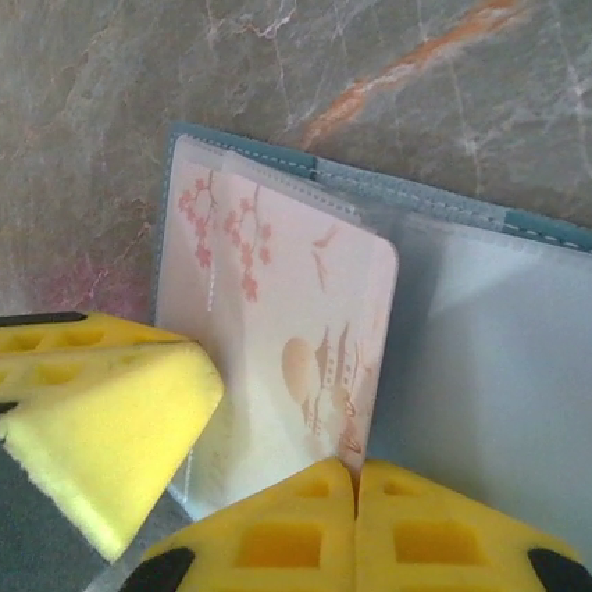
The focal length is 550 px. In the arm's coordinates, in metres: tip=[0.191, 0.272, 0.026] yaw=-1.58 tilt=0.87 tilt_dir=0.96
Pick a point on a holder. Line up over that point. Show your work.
Holder: pixel (577, 387)
Going straight down, the gripper lands at: (405, 471)
Error right in the image ≈ 0.033 m
Error up in the image ≈ 0.020 m
Image right, in the arm's axes = (cos(yaw), sin(yaw)) = (cos(-1.58), sin(-1.58)) = (-0.009, -1.000)
Image up, in the arm's axes = (-sin(yaw), cos(yaw)) = (1.000, -0.009)
Move = error right · image right + error up · image up = 0.033 · (-0.009, -1.000) + 0.020 · (1.000, -0.009) = (0.020, -0.033) m
Goal = tip + move = (0.191, 0.272) + (0.020, -0.033) = (0.211, 0.239) m
Length of the move = √(0.020² + (-0.033)²) = 0.039 m
Lined up already (within 0.02 m)? 0.039 ≥ 0.02, so no
